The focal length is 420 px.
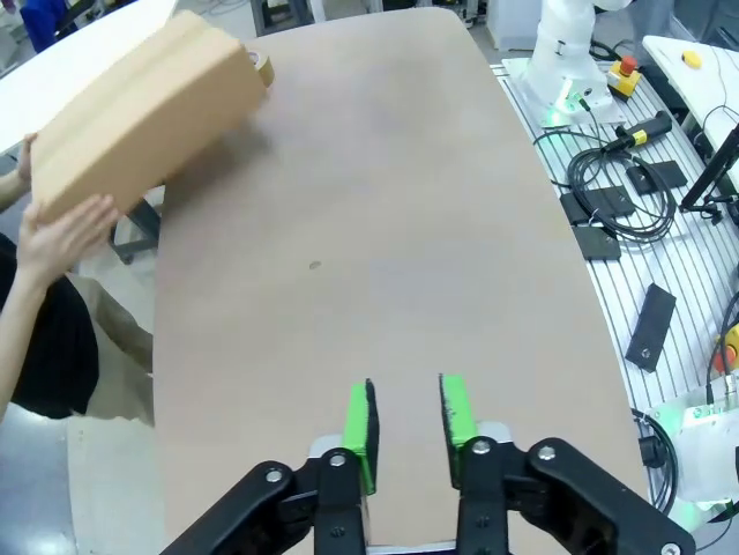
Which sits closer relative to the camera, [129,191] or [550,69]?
[129,191]

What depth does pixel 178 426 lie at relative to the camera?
0.476m

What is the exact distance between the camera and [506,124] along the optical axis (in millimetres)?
618

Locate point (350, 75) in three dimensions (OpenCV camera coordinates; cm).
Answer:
(-3.0, -37.5, 69.9)

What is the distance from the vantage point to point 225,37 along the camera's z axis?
0.467 meters

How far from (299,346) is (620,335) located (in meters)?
0.518

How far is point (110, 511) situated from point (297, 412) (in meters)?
1.380

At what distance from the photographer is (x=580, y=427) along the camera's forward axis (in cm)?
42.9

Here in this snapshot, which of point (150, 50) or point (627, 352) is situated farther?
point (627, 352)

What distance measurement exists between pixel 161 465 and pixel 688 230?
99.5cm

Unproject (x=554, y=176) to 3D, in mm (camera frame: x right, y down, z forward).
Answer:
(367, -206, 744)

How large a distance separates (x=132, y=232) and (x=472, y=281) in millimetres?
1746

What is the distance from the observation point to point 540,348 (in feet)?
1.550

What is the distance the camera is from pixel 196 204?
2.014 ft

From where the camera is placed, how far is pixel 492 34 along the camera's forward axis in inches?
77.84

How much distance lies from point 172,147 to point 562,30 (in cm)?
71.0

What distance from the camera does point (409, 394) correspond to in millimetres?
469

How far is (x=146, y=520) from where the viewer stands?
1.200 meters

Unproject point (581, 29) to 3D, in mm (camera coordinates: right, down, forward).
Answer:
(408, -479, 619)

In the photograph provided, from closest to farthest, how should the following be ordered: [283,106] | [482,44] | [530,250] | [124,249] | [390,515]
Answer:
[390,515] → [530,250] → [283,106] → [124,249] → [482,44]

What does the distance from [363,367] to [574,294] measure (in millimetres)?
285

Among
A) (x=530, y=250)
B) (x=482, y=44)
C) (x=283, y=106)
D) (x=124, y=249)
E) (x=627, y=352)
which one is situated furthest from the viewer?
(x=482, y=44)

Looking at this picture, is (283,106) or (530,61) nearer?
(283,106)
